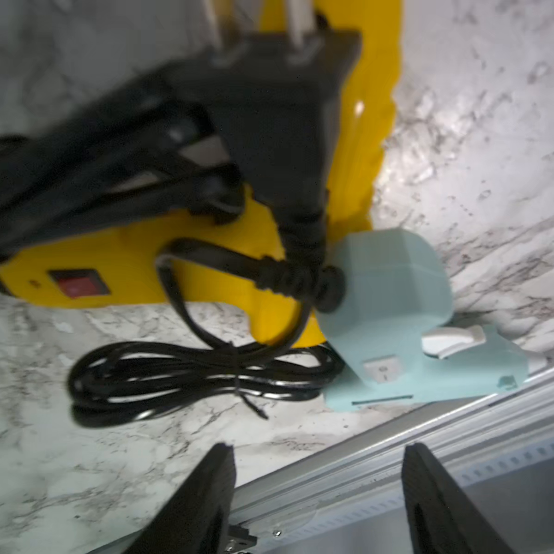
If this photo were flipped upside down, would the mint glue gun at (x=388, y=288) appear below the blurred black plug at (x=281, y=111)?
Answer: No
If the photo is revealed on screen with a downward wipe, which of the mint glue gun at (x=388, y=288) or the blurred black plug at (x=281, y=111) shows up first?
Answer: The blurred black plug
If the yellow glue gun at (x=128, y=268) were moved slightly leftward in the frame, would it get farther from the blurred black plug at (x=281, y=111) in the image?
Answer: Yes
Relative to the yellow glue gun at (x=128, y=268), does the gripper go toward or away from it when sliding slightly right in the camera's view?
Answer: Away from
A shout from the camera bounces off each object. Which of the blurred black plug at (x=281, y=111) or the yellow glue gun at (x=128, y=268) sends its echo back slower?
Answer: The yellow glue gun
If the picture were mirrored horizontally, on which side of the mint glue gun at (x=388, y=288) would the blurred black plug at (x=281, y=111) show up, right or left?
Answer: Right
